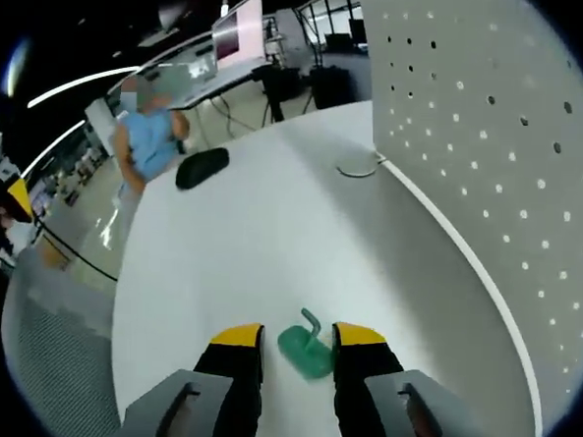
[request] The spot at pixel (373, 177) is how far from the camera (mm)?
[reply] ~224 mm.
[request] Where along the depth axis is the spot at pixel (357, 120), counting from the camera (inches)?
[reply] ~13.1 in.
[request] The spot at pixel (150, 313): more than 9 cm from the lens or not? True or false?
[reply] True.
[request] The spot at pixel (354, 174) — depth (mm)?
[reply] ~233 mm.
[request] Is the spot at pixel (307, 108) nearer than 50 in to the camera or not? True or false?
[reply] False.
